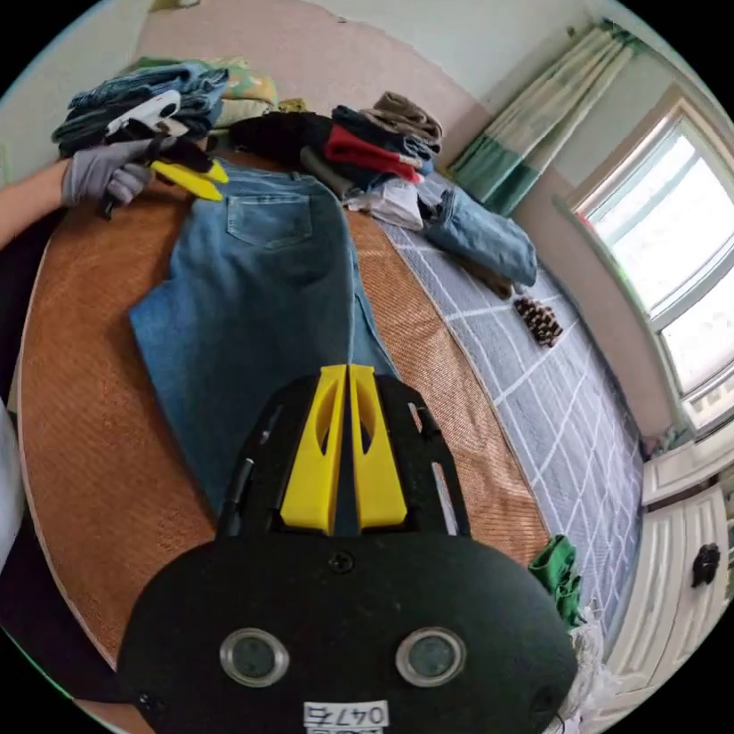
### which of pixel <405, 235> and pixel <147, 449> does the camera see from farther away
pixel <405, 235>

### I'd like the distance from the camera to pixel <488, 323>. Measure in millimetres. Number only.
746

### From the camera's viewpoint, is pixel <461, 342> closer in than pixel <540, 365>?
Yes

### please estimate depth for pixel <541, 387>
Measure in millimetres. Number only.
787

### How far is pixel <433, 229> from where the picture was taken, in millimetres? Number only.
703

